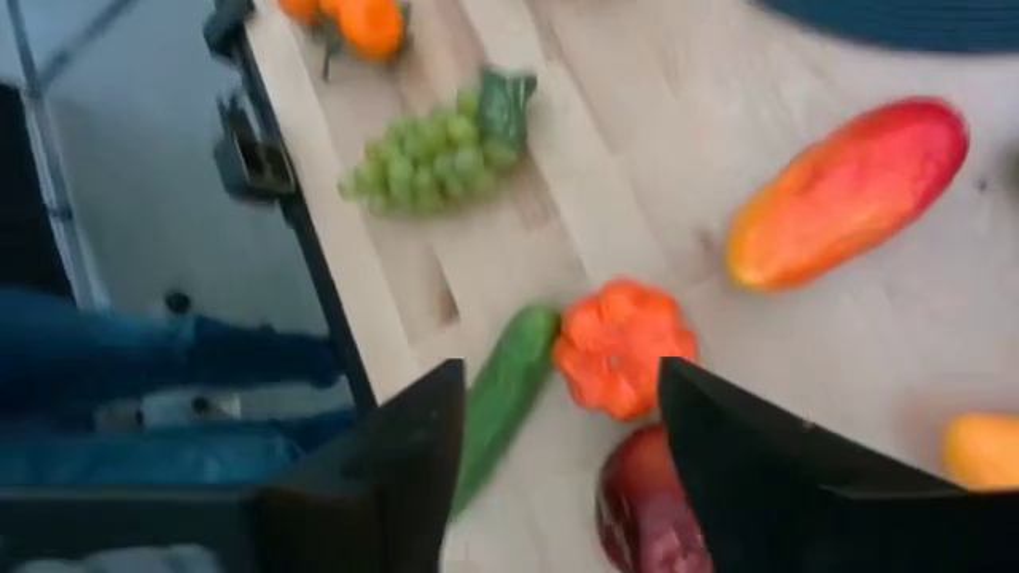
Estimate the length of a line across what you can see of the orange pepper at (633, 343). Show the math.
Actual size ~ 7.0 cm
Edge pixels: (569, 387), (680, 313)
Size in pixels = sqrt((680 - 569)**2 + (387 - 313)**2) = 133 px
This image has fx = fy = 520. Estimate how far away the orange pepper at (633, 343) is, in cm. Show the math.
Depth = focal length * actual size / size in pixels = 520 * 7.0 / 133 = 27.4 cm
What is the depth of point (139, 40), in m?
1.754
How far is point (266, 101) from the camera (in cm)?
43.0
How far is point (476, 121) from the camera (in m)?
0.313
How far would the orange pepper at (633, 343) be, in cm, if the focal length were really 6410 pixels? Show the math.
Depth = focal length * actual size / size in pixels = 6410 * 7.0 / 133 = 337.4 cm
